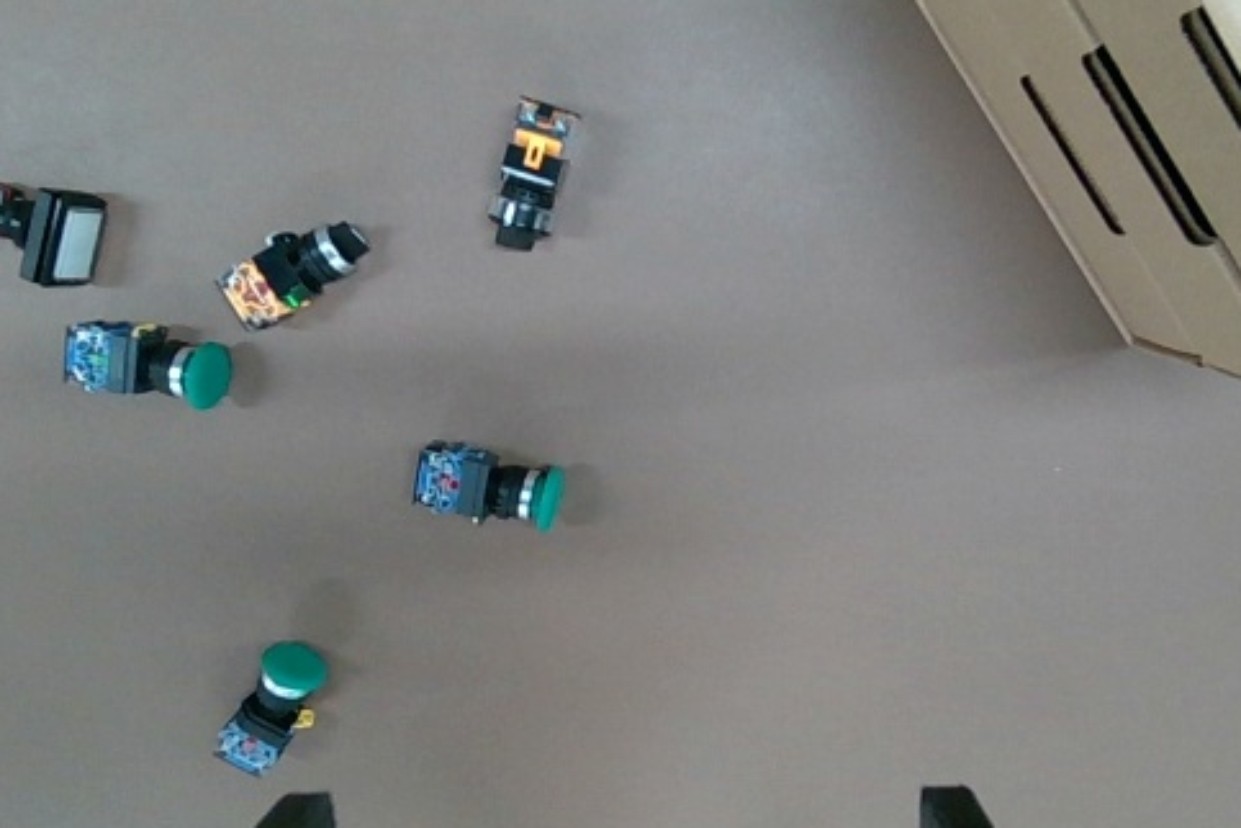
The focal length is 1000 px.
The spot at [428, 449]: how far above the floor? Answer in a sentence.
Its height is 19 millimeters.
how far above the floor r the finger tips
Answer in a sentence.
The tips are 414 millimeters up.
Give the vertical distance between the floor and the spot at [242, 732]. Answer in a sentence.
It's 26 millimeters up.
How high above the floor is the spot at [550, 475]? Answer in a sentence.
It's 22 millimeters up.
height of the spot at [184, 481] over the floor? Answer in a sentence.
Its height is 0 millimeters.
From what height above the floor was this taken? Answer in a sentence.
The camera is at 559 millimeters.
